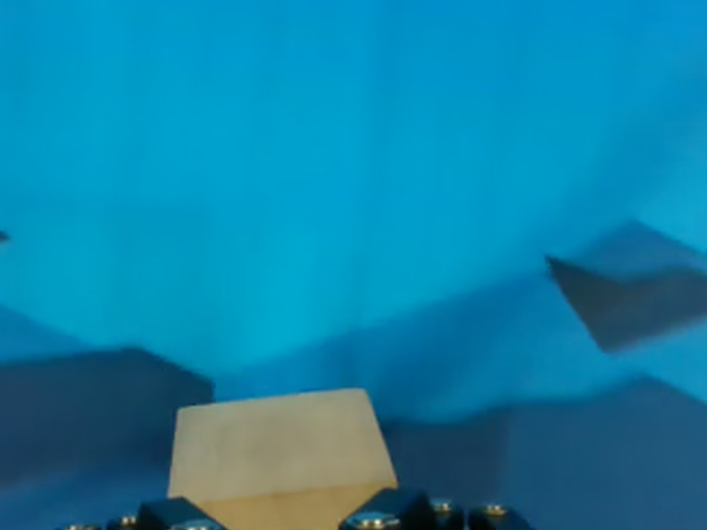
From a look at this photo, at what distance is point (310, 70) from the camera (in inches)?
11.43

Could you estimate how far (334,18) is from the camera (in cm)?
28.7

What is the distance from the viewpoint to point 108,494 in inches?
12.59

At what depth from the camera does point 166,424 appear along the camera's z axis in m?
0.316

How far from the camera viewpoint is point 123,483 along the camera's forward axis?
31.9 centimetres

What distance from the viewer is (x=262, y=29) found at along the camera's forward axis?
285mm

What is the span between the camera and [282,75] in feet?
0.951

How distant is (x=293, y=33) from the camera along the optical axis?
286 millimetres

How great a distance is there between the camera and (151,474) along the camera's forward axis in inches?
12.56
